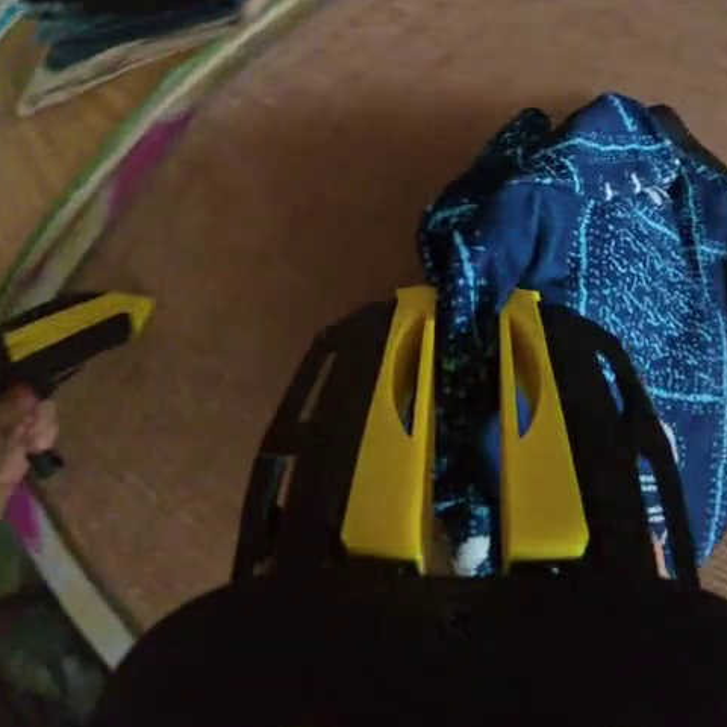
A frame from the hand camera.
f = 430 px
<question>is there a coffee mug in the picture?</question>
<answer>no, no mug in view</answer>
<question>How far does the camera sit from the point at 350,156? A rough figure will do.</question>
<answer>Approx. 33 cm.</answer>
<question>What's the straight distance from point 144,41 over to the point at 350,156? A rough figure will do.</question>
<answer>Approx. 36 cm.</answer>
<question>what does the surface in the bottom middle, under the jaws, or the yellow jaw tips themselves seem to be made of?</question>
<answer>the yellow tips look like they're made of plastic.</answer>
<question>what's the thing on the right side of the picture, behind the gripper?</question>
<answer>a patterned blue piece of fabric</answer>
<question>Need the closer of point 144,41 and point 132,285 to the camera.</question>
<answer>Point 132,285.</answer>
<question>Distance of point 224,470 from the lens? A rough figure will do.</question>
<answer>Approx. 30 cm.</answer>
